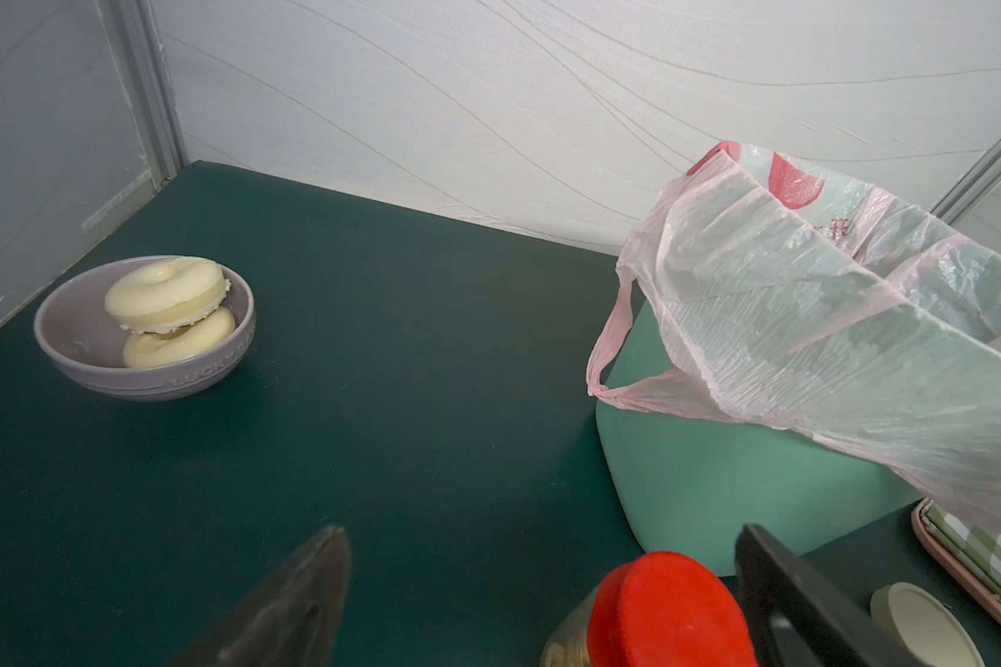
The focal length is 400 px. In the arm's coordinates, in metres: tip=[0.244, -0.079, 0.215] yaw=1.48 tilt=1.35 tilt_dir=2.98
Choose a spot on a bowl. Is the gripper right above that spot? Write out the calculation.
Bowl: pixel (80, 323)
Spot straight below the gripper: below the image
Gap right in the image ≈ -0.273 m
Gap up in the image ≈ 0.164 m
Image right, in the arm's axes = (cos(yaw), sin(yaw)) = (cos(1.48), sin(1.48)) = (0.091, 0.996)
Image up, in the arm's axes = (-sin(yaw), cos(yaw)) = (-0.996, 0.091)
Move = gap right · image right + gap up · image up = -0.273 · (0.091, 0.996) + 0.164 · (-0.996, 0.091) = (-0.188, -0.257) m
Target = tip + move = (0.244, -0.079) + (-0.188, -0.257) = (0.056, -0.336) m
Distance to move = √((-0.188)² + (-0.257)²) = 0.318 m
Lined up (within 0.02 m)? 0.318 ≥ 0.02, so no
